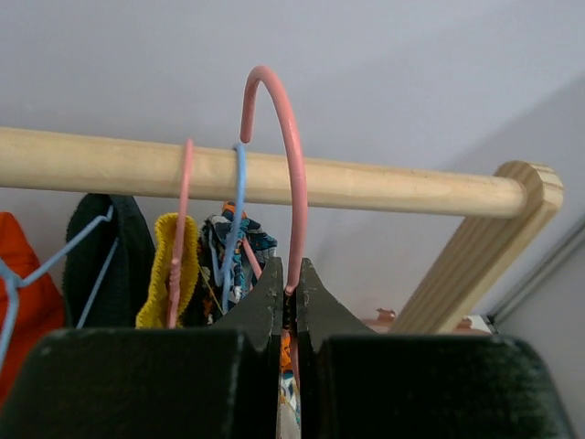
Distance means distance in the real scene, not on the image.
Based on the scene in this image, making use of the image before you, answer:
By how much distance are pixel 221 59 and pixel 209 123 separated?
0.246 feet

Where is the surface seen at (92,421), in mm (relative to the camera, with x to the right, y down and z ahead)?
(-16, 16, 29)

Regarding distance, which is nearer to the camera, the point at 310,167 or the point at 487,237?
the point at 310,167

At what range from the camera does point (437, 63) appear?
42.7 centimetres

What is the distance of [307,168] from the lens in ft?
0.625

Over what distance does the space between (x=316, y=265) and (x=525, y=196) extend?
451 millimetres

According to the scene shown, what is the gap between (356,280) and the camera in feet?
2.331

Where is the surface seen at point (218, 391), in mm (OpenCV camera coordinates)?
(-7, 15, 31)

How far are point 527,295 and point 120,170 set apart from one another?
3.219ft

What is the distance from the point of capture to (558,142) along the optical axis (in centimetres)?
55.6

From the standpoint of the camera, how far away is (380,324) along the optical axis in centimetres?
69.8

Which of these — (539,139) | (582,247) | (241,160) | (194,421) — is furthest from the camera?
(582,247)

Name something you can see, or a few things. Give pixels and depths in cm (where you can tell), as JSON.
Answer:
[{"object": "pink hanger", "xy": [295, 206]}, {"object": "wooden rail", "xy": [384, 190], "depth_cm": 20.2}]

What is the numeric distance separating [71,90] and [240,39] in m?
0.185

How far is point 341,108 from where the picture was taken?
0.443 metres

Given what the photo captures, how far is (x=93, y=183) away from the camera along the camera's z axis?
167 mm

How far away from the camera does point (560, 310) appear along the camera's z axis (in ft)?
2.592

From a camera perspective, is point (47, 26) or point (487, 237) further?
point (47, 26)
